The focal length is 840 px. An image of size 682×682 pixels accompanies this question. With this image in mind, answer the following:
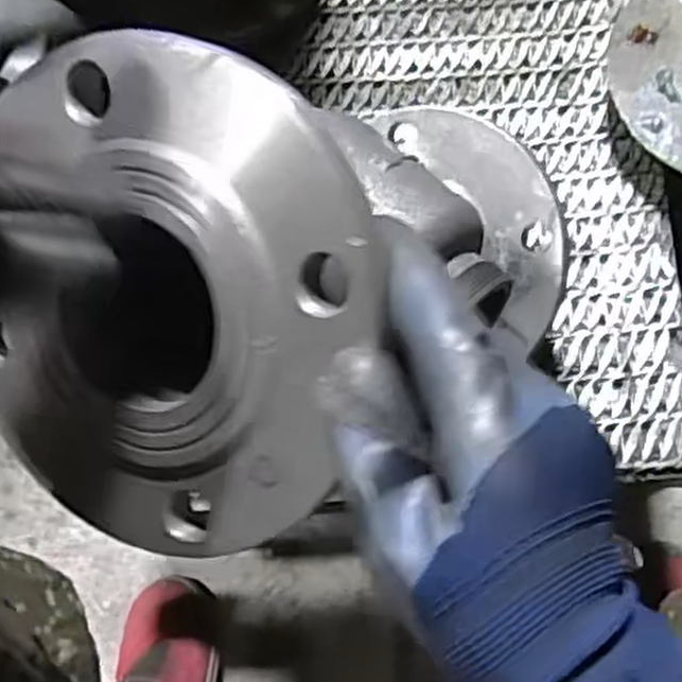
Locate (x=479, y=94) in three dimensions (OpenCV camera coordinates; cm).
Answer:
(10.3, -17.8, 62.8)

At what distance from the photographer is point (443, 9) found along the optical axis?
0.653 meters

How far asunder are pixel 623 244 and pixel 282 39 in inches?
11.42

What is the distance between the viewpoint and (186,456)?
0.294 m

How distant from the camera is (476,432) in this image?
0.755 feet

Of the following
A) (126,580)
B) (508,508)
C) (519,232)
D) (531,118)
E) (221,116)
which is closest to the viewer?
(508,508)

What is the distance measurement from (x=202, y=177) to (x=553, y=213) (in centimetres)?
26.3

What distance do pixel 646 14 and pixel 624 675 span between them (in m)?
0.490

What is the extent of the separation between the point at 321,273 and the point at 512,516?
9.4 cm

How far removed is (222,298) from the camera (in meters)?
0.277

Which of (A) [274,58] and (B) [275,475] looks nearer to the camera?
(B) [275,475]

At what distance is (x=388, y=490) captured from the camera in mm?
238

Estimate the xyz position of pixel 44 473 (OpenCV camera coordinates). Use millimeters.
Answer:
(-113, 52, 331)

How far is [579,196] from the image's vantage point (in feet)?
1.948

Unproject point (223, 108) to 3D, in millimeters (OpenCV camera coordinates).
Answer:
(-35, -70, 268)

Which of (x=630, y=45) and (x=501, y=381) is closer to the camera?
(x=501, y=381)

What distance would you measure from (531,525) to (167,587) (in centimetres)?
54.8

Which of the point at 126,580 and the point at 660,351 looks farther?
the point at 126,580

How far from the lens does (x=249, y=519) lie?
289 mm

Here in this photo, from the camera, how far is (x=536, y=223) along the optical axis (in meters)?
0.484

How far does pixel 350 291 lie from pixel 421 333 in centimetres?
2.6

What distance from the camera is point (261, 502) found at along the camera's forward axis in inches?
11.25

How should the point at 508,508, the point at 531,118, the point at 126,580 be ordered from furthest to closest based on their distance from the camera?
the point at 126,580
the point at 531,118
the point at 508,508
